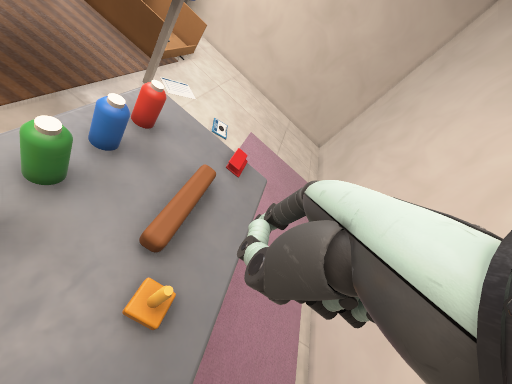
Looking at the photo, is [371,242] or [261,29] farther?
[261,29]

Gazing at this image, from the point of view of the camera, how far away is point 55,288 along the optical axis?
0.26 m

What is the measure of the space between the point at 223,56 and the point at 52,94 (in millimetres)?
2443

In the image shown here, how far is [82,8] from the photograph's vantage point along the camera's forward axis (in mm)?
1728

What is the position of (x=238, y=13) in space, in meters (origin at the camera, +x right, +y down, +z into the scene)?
(-0.221, -2.258, 2.766)

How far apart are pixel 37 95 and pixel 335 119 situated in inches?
124.79

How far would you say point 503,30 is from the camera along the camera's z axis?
183.2 cm

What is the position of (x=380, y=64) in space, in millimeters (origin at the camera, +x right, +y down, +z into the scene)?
(1549, -1586, 2721)

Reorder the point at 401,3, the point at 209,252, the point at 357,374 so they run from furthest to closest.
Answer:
the point at 401,3 > the point at 357,374 > the point at 209,252

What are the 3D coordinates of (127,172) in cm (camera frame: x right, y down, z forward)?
(-23.3, -3.5, 39.6)

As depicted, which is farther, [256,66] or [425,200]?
[256,66]

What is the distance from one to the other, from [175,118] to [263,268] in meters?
0.55

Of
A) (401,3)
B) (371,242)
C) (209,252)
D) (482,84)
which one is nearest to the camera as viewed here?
(371,242)

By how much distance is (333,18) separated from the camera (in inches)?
101.34

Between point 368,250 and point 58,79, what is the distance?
179.8 cm

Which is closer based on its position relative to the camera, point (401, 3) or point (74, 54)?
point (74, 54)

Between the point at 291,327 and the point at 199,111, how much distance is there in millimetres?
1844

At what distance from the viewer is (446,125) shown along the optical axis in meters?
1.65

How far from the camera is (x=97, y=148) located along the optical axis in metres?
0.39

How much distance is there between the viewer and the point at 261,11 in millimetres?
2699

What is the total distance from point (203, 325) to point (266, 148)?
217.2cm

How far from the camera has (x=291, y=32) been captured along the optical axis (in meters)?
2.75

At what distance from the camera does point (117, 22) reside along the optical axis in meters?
1.83
